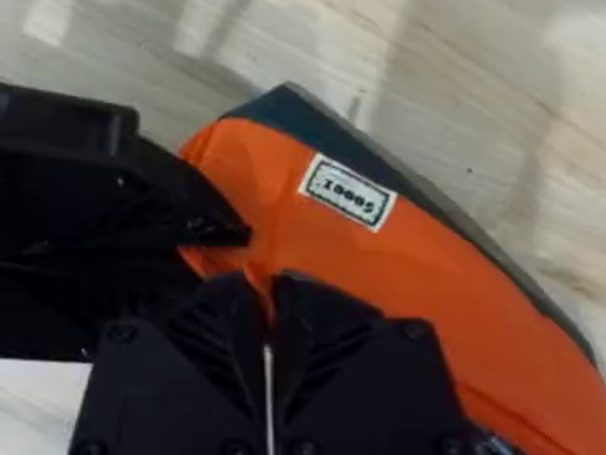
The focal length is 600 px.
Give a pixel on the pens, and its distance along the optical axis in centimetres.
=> No pens in view, so I can't say.
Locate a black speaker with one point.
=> No black speaker in view, so I can't say.
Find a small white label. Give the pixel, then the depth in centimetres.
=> (351, 196), 24.2 cm
